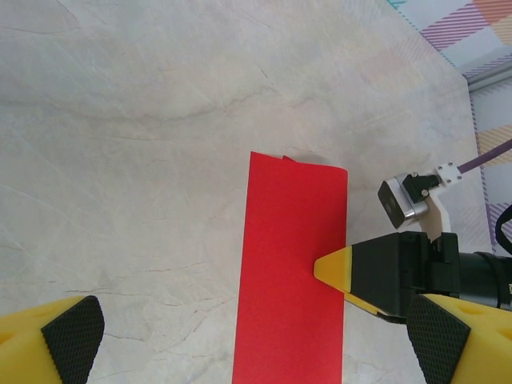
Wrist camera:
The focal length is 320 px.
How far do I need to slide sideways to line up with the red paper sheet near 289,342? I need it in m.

right by 0.030 metres

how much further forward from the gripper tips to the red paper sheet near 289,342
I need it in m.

0.105 metres

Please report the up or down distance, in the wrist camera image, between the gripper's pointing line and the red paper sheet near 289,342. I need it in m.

down by 0.145 metres

